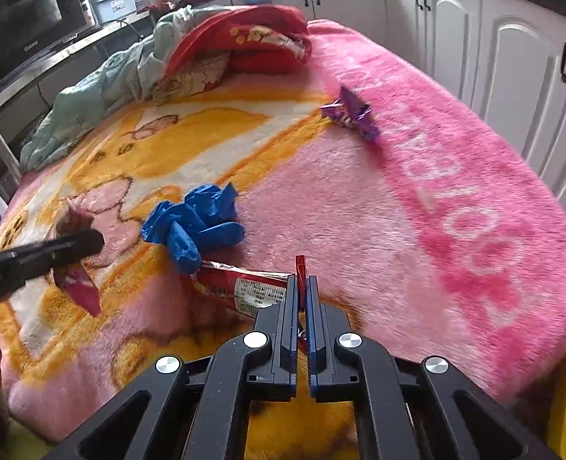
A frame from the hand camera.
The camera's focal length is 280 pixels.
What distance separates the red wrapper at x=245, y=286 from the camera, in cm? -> 14.1 centimetres
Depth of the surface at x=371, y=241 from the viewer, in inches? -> 6.7 inches
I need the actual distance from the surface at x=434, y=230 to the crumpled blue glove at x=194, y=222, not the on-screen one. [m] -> 0.158 metres
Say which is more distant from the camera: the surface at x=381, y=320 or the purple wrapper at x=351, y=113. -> the purple wrapper at x=351, y=113
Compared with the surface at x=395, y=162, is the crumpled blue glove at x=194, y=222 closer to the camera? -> yes
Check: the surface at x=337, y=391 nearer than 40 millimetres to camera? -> no
